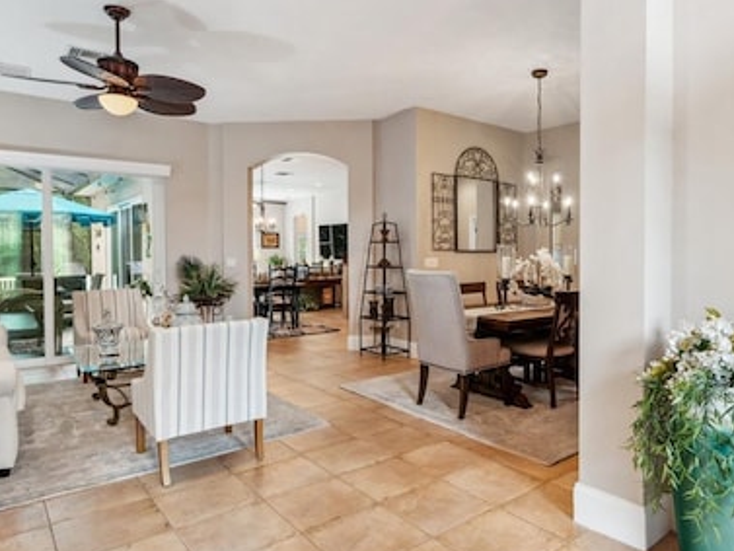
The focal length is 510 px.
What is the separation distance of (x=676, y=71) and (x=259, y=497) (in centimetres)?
294

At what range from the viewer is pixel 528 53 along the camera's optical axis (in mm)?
4248

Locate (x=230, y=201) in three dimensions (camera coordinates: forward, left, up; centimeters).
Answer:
(711, 176, 101)

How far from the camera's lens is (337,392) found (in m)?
4.83

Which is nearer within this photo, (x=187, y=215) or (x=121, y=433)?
(x=121, y=433)

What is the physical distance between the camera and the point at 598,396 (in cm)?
227

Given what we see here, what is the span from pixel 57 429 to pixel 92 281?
309 centimetres

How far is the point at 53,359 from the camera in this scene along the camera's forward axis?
21.2 ft

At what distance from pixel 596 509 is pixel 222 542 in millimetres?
1689

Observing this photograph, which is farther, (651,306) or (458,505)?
(458,505)

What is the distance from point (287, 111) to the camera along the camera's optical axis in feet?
21.3

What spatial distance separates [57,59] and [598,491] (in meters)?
5.46

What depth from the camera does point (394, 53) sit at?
440 centimetres

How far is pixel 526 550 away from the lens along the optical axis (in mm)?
2208

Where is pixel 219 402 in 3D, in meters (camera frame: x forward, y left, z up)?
(3.23, 0.84, -0.73)

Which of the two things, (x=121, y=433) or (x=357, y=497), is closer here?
(x=357, y=497)

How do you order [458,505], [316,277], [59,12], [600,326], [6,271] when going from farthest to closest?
1. [316,277]
2. [6,271]
3. [59,12]
4. [458,505]
5. [600,326]

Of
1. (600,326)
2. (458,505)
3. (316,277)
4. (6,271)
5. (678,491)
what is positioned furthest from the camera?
(316,277)

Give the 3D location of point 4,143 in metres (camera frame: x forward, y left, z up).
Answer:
(5.97, 3.80, 1.44)

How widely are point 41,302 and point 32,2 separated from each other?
376 centimetres

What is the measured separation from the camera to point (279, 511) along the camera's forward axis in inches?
107

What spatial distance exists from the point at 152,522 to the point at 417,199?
4419 mm

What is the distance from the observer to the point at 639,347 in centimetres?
207
